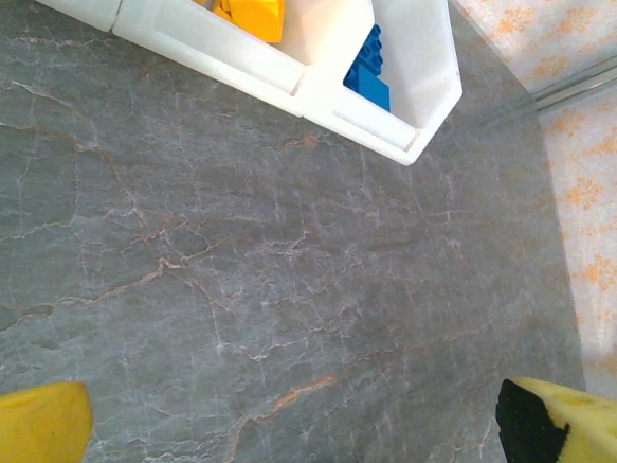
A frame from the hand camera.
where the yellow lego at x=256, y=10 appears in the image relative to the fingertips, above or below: above
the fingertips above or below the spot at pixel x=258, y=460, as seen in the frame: above
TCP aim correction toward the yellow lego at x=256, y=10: left: 2.2 centimetres / up: 9.2 centimetres
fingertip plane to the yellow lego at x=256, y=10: 21.4 centimetres
